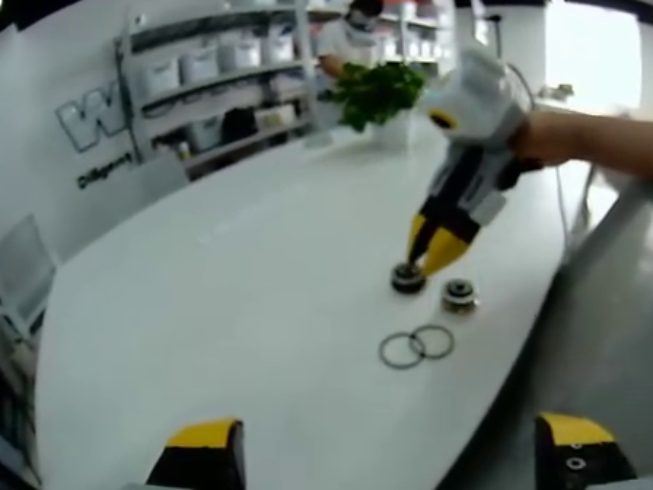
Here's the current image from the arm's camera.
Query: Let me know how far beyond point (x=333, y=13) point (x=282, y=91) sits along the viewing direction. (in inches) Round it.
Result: 20 in
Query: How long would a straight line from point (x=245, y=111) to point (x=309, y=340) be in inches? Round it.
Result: 91 in
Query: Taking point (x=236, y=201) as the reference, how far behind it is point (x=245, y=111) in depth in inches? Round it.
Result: 57 in
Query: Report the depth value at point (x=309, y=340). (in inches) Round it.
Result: 13 in
